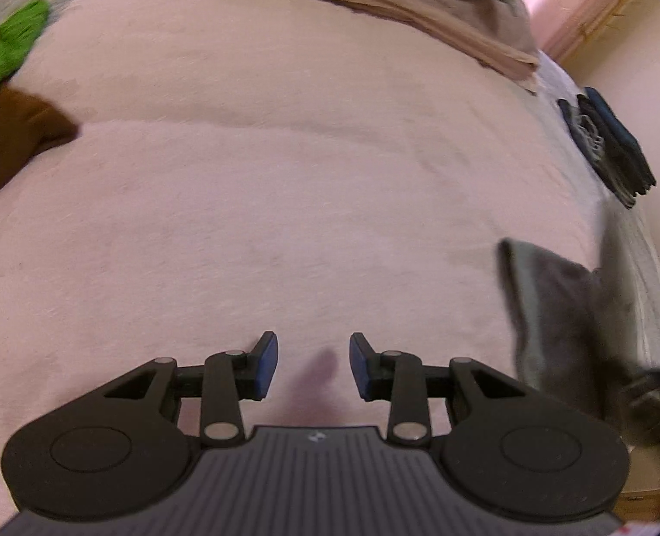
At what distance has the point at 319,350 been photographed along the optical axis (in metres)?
0.195

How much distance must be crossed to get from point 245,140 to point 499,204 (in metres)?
0.283

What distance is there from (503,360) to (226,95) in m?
0.339

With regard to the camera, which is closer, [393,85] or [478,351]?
[478,351]

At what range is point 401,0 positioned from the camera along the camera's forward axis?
39.8 cm

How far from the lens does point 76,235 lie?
0.524ft

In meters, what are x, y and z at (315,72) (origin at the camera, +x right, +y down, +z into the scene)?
(-0.014, -0.210, 0.299)

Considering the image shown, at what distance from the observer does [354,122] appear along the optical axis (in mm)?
288

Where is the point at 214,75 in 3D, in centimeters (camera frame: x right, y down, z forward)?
(-10.6, -18.1, 24.8)

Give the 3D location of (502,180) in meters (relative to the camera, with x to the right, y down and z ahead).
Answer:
(0.221, -0.112, 0.359)

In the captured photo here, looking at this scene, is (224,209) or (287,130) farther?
(287,130)

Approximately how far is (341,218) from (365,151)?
82mm

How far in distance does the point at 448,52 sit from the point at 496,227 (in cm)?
39.7

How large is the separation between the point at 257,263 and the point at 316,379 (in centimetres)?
8.1

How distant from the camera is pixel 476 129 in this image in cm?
38.4

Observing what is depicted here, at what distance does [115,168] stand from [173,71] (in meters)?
0.123

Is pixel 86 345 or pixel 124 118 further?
pixel 124 118

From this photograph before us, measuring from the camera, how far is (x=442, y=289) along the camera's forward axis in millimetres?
251

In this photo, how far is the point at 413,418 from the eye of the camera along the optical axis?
0.219 feet

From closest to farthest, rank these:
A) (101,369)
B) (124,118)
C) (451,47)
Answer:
(101,369) → (124,118) → (451,47)

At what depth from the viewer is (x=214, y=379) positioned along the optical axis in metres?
0.083

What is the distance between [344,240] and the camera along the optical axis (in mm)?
232

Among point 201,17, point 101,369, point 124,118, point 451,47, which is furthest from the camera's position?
point 451,47
